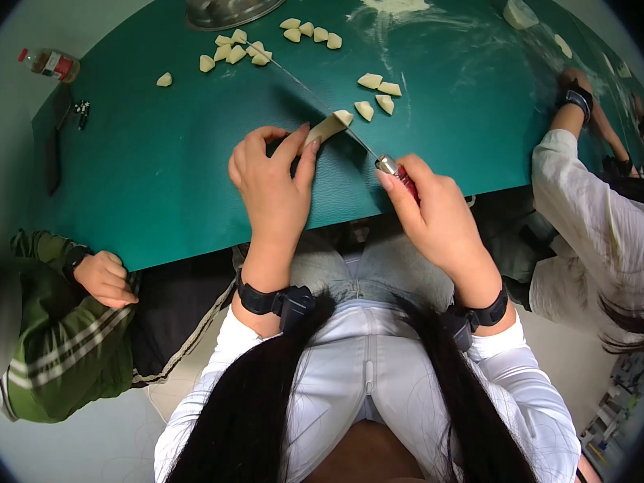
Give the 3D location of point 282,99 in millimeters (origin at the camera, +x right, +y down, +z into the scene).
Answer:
(-50, -184, 281)

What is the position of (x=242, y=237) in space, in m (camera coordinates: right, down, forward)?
(-0.105, -0.005, 0.317)

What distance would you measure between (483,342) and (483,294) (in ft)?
0.31

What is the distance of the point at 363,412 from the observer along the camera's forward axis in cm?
16.9

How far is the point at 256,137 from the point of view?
0.795 ft

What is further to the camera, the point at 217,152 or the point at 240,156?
the point at 217,152

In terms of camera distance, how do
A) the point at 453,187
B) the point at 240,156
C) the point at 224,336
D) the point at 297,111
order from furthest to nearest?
the point at 224,336, the point at 297,111, the point at 240,156, the point at 453,187

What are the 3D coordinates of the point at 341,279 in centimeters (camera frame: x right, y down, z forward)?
(3.8, 7.3, 47.7)

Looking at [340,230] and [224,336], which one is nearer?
[224,336]

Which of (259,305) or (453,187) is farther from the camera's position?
(259,305)

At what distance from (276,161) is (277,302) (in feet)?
0.55

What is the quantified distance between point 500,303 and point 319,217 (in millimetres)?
239

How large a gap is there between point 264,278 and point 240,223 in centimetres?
8.5

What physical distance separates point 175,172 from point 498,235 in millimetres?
656

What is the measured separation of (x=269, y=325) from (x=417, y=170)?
0.26m

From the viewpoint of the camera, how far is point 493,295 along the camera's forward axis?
21.3cm

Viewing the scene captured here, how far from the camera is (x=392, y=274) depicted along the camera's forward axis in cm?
44.2

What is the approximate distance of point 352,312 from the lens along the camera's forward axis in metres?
0.36

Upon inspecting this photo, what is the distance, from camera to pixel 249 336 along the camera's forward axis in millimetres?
300

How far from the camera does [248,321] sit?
0.989ft

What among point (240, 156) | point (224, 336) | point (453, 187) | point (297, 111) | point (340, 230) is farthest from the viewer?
point (340, 230)

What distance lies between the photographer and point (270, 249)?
10.41 inches

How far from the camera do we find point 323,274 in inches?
17.86
